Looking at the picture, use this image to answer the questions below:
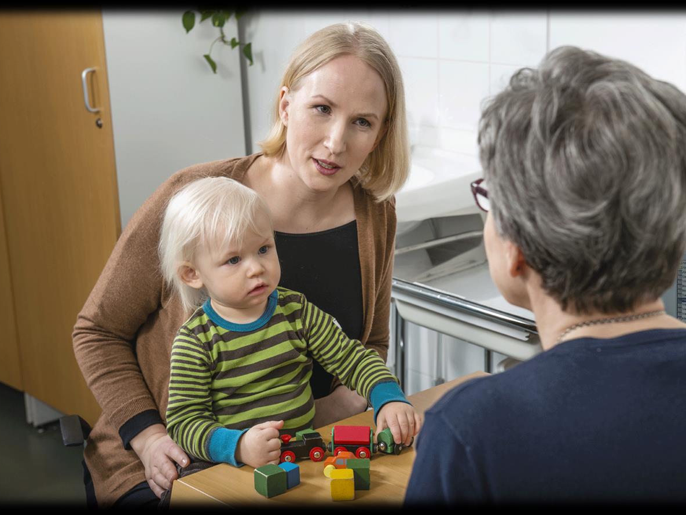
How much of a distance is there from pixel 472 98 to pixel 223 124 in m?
1.05

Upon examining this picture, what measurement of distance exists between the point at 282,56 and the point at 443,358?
4.01 feet

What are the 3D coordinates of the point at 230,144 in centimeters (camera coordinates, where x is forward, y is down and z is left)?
(298, -42, 42)

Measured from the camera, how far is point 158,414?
1553 millimetres

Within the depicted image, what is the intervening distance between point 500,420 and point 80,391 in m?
2.42

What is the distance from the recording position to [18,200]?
9.85 feet

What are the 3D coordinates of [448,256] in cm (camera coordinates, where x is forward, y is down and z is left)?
(219, 0, -29)

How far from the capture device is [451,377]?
2.47 meters

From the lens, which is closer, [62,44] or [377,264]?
[377,264]

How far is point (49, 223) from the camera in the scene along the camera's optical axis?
2883mm

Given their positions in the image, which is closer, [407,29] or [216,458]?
[216,458]

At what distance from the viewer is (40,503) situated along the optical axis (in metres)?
2.57

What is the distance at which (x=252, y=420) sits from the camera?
1.36 meters

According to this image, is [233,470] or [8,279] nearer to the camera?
[233,470]

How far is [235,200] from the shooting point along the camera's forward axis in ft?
4.42

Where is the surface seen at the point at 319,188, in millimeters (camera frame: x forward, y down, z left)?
(1542, -134, 45)

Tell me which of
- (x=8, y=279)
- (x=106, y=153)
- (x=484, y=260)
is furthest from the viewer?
(x=8, y=279)

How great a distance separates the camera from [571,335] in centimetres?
86

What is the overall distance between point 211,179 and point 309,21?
1471mm

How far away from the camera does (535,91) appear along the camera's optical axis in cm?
84

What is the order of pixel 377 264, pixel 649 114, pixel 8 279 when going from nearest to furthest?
pixel 649 114 → pixel 377 264 → pixel 8 279

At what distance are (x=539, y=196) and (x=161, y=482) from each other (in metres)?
0.92

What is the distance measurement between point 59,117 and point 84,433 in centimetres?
144
